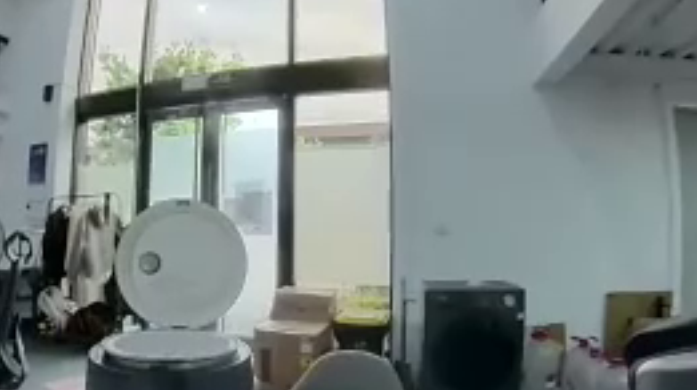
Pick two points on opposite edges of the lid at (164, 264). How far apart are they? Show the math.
Physical span ≈ 29.4 cm
Edges: (116, 264), (247, 264)
Span in pixels = 247 - 116 = 131 px
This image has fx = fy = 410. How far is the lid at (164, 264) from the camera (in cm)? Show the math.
Depth = focal length · physical span / span in pixels = 410 · 29.4 / 131 = 92.0 cm
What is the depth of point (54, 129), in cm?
444.8
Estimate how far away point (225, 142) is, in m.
4.244
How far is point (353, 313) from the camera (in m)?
3.420
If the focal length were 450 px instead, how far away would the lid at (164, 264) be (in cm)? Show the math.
Depth = focal length · physical span / span in pixels = 450 · 29.4 / 131 = 101.0 cm
